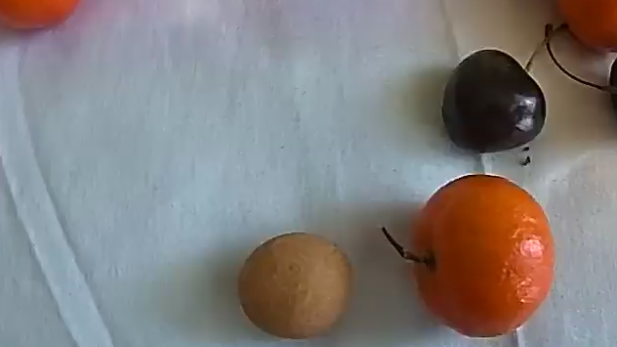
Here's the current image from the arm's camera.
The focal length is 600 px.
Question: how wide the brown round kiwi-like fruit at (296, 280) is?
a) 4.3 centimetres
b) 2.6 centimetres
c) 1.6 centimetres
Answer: b) 2.6 centimetres

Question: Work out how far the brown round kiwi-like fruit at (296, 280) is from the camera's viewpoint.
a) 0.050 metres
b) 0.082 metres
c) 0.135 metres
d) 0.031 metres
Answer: c) 0.135 metres

